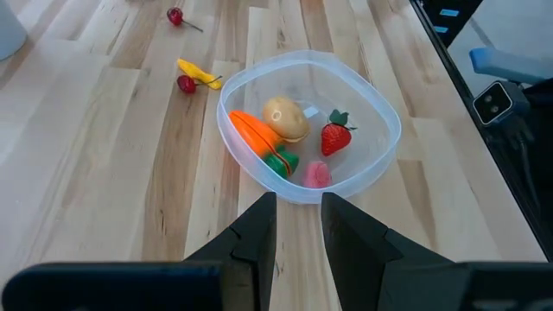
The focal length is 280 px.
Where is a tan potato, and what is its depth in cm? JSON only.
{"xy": [285, 117], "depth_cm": 28.4}
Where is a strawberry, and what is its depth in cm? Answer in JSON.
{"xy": [334, 133], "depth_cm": 29.1}
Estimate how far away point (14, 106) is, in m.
0.30
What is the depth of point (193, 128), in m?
0.32
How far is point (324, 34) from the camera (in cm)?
45.1
